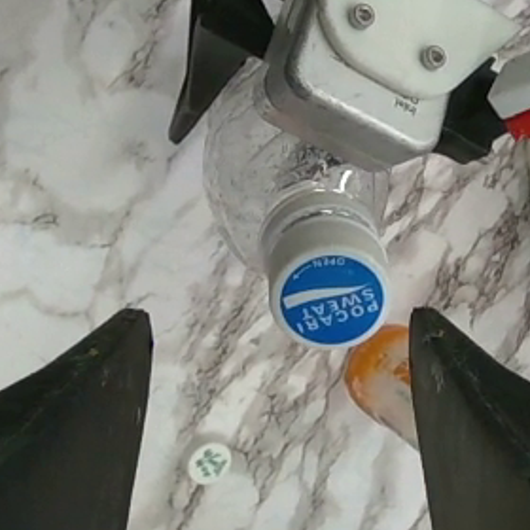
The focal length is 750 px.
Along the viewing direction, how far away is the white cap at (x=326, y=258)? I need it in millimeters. ~172 millimeters
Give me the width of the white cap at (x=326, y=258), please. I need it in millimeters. ~28 millimeters
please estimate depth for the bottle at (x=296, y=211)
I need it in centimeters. ~18.5 centimeters
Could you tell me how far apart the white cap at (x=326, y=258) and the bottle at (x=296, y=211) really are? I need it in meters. ~0.018 meters
